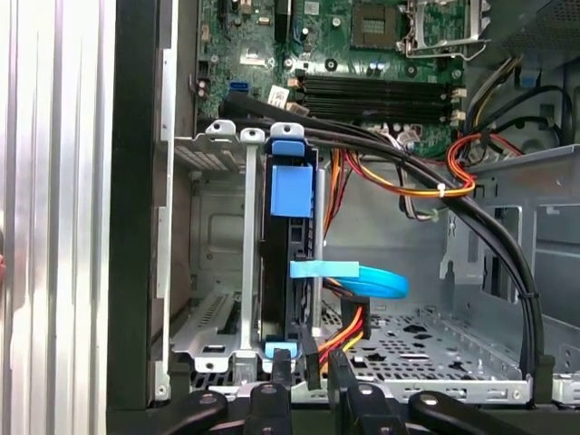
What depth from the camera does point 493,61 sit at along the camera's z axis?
33.2cm

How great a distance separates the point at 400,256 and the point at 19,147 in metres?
0.37

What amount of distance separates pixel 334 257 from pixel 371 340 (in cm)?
9.6

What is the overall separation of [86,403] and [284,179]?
1.034 ft

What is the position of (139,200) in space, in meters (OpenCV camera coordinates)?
(-0.070, -0.010, 0.166)

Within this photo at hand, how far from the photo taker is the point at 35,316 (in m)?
0.33

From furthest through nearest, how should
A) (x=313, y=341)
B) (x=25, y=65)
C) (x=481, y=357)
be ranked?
(x=25, y=65) > (x=481, y=357) > (x=313, y=341)

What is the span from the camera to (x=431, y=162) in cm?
33.2

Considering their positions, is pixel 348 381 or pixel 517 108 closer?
pixel 348 381

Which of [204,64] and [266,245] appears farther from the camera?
[204,64]

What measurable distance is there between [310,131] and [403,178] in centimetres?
8.6

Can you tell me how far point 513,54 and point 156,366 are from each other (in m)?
0.37

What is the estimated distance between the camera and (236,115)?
27.9cm

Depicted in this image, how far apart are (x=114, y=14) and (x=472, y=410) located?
211 mm

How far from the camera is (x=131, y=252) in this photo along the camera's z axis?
0.544 ft

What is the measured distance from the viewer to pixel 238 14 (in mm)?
319

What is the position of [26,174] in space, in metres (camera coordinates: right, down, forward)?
(-0.245, -0.044, 0.329)

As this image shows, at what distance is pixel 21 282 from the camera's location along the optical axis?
33.2cm

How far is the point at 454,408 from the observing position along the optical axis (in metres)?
0.10

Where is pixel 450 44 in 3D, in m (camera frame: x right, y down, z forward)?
(0.142, -0.156, 0.314)

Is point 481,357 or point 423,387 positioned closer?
point 423,387

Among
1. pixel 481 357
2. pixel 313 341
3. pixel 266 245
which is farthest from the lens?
pixel 481 357

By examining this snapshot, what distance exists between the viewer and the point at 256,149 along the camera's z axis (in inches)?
7.37
